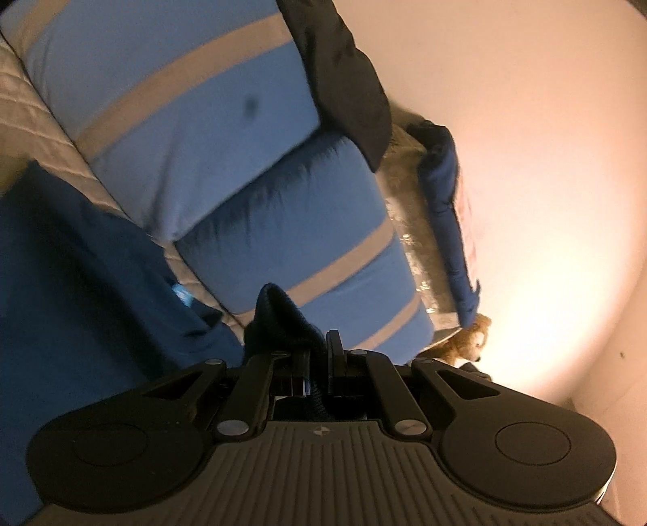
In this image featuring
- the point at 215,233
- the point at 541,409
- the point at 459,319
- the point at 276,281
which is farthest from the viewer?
the point at 459,319

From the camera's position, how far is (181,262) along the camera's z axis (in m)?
0.434

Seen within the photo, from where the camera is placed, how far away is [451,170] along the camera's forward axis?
0.497 m

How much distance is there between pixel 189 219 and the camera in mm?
382

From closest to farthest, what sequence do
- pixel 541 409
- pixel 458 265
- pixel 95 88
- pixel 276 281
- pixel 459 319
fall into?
pixel 541 409
pixel 95 88
pixel 276 281
pixel 458 265
pixel 459 319

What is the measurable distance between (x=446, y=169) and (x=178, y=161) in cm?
43.5

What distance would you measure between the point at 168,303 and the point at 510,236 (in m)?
0.995

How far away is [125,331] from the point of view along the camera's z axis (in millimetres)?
277

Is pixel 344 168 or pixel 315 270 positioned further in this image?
pixel 315 270

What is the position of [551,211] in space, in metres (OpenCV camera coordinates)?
(0.797, -0.203, 0.795)

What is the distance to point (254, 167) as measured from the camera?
0.387 metres

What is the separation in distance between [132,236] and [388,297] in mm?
460

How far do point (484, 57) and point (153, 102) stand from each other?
72.9cm

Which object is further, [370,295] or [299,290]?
[370,295]

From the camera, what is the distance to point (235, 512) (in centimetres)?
3.6

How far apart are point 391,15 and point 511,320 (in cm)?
123.6

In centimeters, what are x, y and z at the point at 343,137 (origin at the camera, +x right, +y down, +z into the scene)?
(3.4, -19.5, 41.2)

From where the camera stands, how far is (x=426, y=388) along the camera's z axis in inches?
3.17

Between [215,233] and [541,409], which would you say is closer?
[541,409]

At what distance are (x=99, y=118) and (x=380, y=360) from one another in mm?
382

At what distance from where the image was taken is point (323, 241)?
460 mm

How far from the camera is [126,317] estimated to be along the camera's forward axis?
0.285 meters

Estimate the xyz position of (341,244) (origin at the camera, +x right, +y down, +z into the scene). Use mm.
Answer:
(33, -39, 475)
